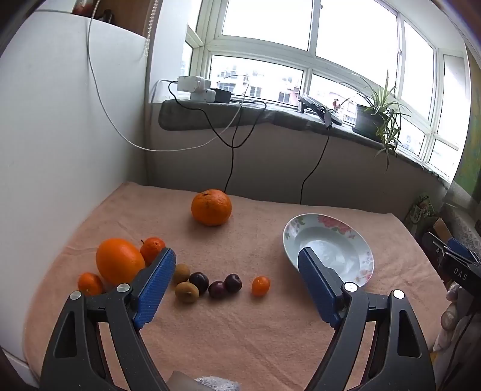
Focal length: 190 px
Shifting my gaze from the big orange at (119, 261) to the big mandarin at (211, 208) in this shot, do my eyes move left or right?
right
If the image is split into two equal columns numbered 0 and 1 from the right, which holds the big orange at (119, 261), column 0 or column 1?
column 1
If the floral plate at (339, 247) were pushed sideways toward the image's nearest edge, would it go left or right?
right
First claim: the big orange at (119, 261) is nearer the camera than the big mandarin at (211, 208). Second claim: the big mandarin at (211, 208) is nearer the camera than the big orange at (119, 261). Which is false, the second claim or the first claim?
the second claim
